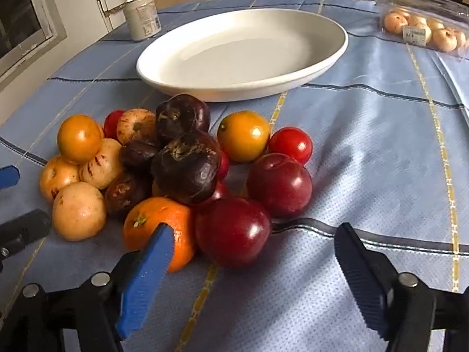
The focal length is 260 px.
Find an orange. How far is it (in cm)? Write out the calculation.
Location: (244, 132)
Endpoints: (234, 161), (251, 110)
Size in pixels = sqrt((251 - 234)^2 + (161 - 110)^2) = 54 px
Real size ≈ 3.8 cm
Depth = focal length * real size / size in pixels = 260 * 3.8 / 54 = 18.3 cm
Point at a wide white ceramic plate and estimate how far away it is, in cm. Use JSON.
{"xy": [241, 55], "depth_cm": 32.5}
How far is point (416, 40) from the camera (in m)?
0.320
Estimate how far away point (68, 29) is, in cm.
102.6
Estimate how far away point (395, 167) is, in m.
0.179
